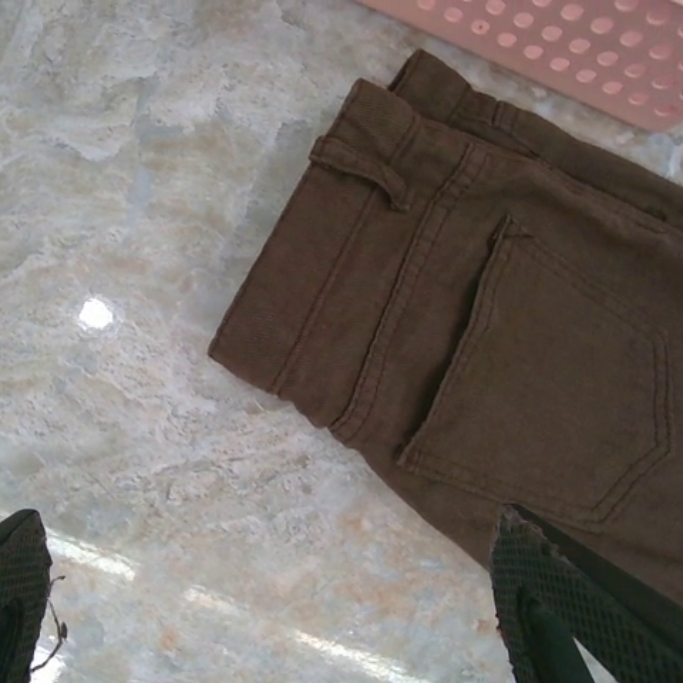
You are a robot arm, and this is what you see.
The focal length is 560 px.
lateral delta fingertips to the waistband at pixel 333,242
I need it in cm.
2.9cm right
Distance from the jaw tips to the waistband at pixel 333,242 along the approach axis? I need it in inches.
around 6.6in
